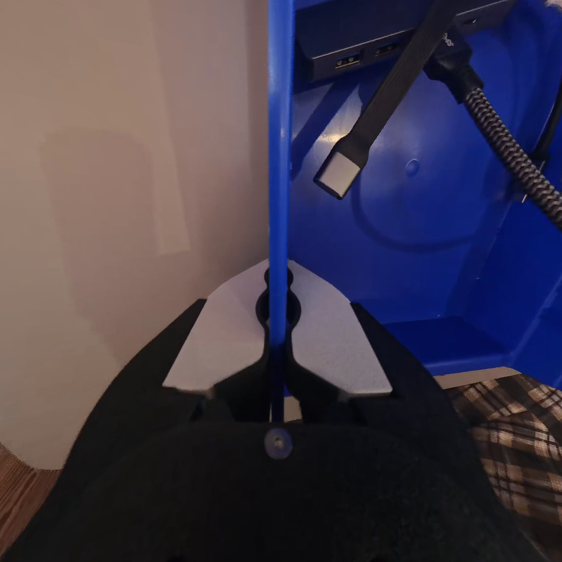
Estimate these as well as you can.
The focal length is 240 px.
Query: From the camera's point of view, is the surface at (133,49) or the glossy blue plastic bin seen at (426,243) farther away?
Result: The glossy blue plastic bin seen at (426,243).
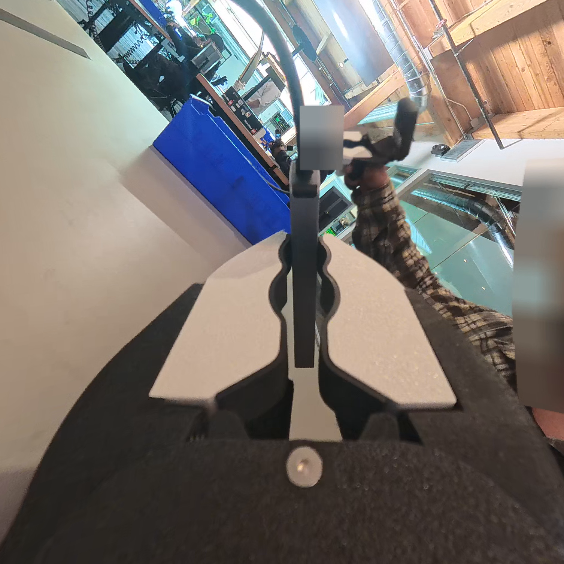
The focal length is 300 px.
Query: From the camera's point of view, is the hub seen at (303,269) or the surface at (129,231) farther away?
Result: The surface at (129,231).
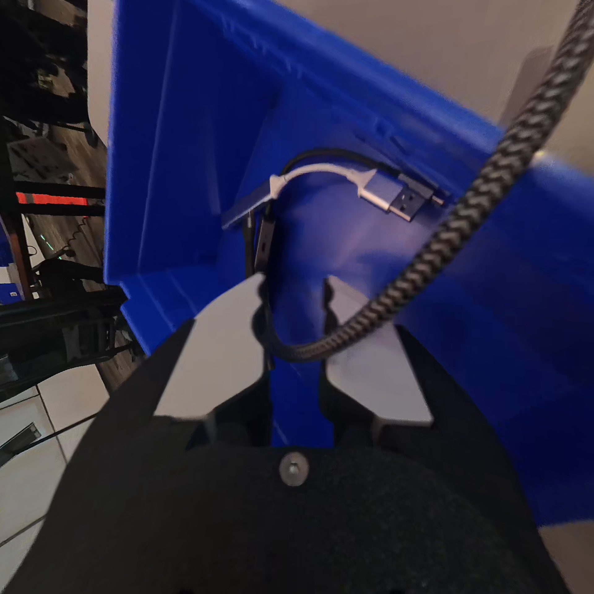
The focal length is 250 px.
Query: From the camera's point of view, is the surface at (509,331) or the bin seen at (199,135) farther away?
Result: The bin seen at (199,135).
